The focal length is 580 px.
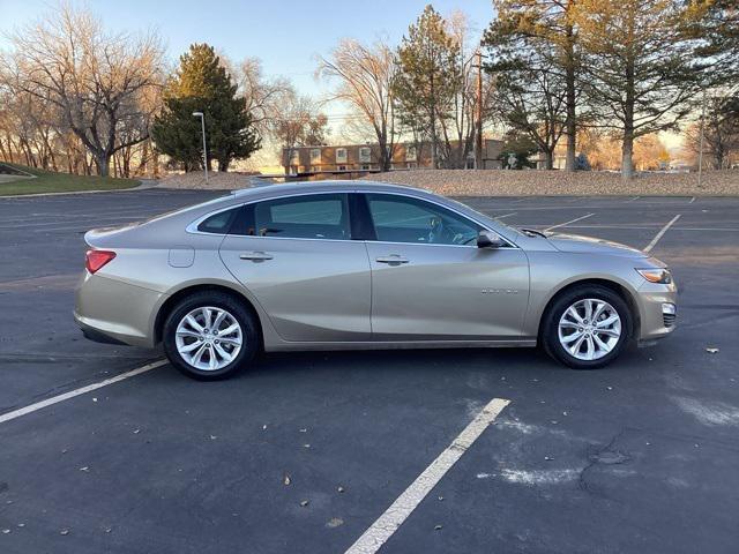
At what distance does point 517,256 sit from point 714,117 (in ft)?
108

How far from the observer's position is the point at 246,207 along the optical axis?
477 cm

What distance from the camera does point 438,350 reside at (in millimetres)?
5297

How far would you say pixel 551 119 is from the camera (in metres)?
33.1

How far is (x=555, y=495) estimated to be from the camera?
2994 mm

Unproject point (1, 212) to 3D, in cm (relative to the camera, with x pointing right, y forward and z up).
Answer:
(-1513, 2405, 264)

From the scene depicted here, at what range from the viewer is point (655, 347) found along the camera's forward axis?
5.31m

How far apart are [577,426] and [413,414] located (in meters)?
1.06

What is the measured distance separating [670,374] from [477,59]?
36887mm

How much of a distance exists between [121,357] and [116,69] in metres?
52.1

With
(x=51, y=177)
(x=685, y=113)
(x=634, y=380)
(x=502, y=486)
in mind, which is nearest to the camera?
(x=502, y=486)

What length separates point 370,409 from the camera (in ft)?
13.4

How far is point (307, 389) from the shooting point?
448 centimetres

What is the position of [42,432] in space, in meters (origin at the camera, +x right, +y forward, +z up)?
(-2.14, 3.83, -1.02)

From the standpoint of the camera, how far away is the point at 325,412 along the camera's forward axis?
4.05 metres

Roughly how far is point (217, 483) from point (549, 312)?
2.87 m

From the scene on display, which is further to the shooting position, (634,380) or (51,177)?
(51,177)

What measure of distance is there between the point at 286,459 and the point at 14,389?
101 inches

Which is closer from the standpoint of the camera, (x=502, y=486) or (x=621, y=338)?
(x=502, y=486)

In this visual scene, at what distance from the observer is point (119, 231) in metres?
4.88

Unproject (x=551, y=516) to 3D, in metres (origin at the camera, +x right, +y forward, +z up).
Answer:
(0.88, 2.81, -1.15)

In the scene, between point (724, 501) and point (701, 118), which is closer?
point (724, 501)

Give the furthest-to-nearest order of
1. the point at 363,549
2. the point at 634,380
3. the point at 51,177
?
the point at 51,177 > the point at 634,380 > the point at 363,549
